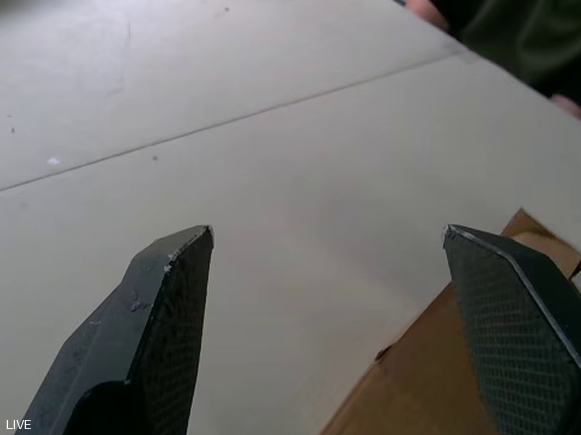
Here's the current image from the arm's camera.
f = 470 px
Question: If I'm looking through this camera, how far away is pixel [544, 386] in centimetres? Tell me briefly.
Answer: Roughly 6 centimeters.

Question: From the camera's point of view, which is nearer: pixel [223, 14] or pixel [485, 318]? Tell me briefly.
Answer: Pixel [485, 318].

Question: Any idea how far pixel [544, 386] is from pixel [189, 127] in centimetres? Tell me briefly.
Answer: 28 centimeters or so.

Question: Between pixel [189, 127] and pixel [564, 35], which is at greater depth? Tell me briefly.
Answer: That would be pixel [564, 35].

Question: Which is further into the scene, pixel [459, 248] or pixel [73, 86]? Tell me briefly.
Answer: The more distant is pixel [73, 86].

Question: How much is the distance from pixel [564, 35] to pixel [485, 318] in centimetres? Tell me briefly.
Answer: Somewhere around 87 centimeters.

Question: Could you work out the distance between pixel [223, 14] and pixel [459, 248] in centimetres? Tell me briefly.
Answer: Around 41 centimeters.

